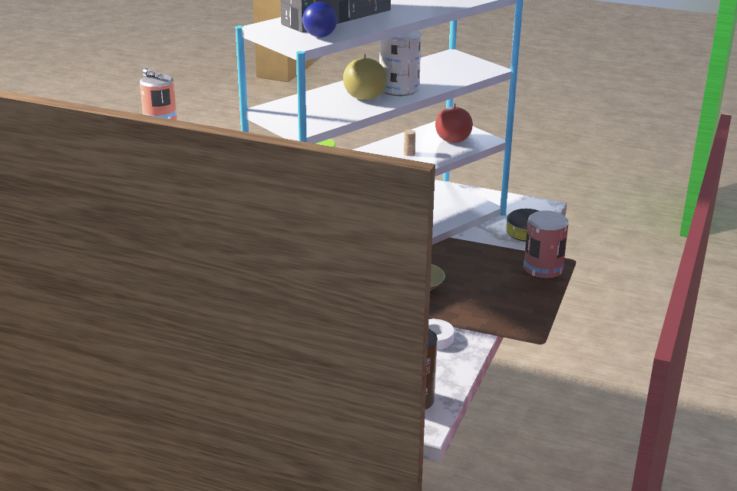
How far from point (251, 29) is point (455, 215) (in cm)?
61.3

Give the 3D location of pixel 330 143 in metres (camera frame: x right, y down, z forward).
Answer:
(-0.077, -0.206, 2.135)

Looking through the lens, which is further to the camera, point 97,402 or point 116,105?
point 116,105

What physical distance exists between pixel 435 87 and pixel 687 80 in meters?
3.315

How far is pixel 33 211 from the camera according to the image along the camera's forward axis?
1.436m

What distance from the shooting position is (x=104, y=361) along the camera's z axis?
152.0 centimetres

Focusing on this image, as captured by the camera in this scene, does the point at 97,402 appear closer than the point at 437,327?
Yes

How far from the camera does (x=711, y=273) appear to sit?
3.383 m

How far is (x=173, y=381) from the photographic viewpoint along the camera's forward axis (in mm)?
1486

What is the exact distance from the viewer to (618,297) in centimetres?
325.3

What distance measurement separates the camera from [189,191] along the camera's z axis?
1318 mm

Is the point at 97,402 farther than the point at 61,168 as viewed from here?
Yes

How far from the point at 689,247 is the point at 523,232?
0.527 metres

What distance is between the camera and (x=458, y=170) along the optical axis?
4046 millimetres

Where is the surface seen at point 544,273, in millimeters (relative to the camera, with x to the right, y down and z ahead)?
(327, 52, 1952)

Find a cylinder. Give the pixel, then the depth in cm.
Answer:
(409,143), 202.9 cm

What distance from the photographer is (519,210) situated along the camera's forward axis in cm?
212.9

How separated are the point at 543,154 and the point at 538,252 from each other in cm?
231.0
